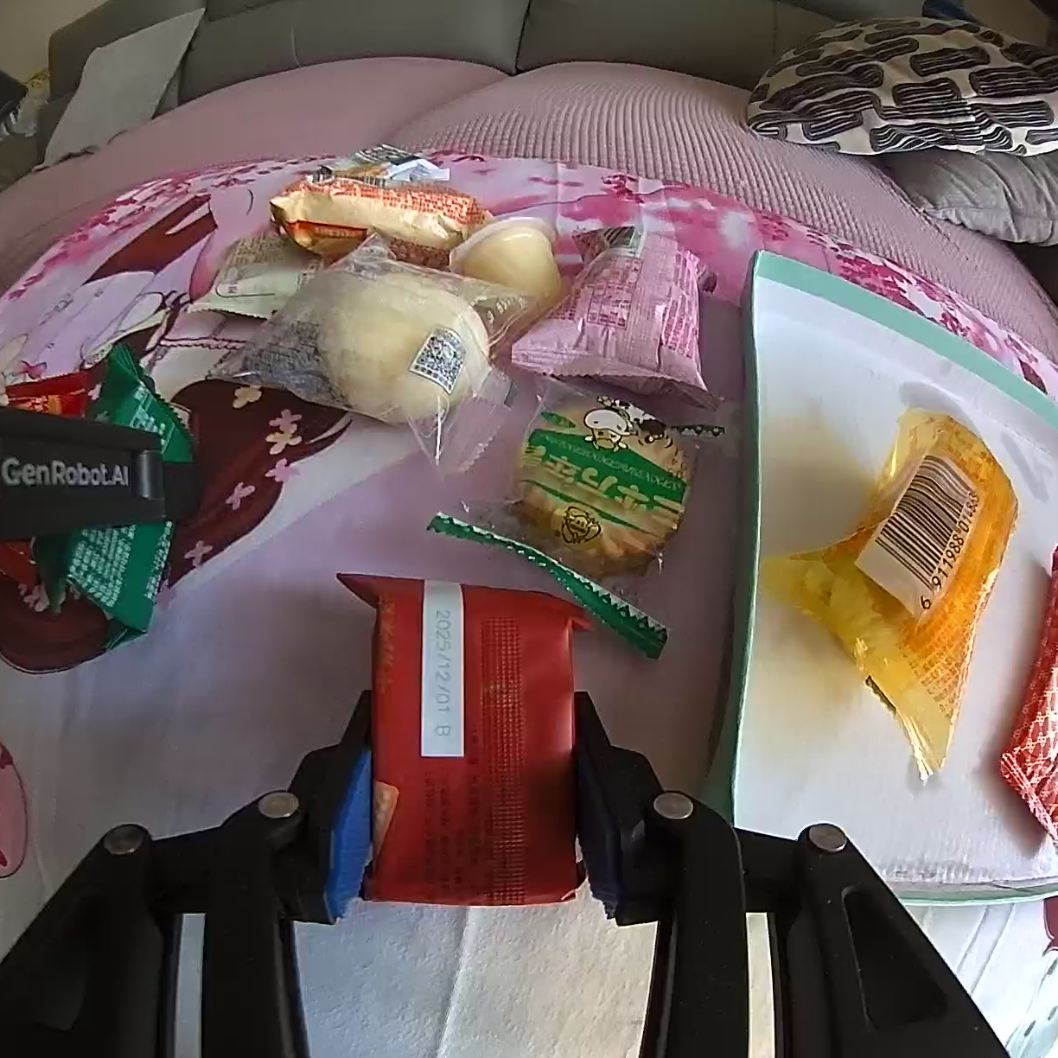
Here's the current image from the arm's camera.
After a 90-degree clockwise rotation of the image, is the round cookie pack @ (x=598, y=493) positioned below or above the yellow packet @ (x=901, y=562)?
above

Taking the top-left corner as the origin, which would have the maximum y pixel coordinate, the dark red snack pack @ (x=473, y=735) or the green pack @ (x=123, y=553)?
the dark red snack pack

A curtain drawn sideways across the camera's view hides the jelly cup @ (x=512, y=259) sooner than the yellow packet @ (x=901, y=562). Was it drawn from the right or left?
left

Turn this picture through a full turn: is the white tray @ (x=840, y=372) then on the right or left of it?
right

If the image were mistakenly rotated a full 360 degrees, which side of centre would the green pack @ (x=123, y=553) land on, left or right?
left

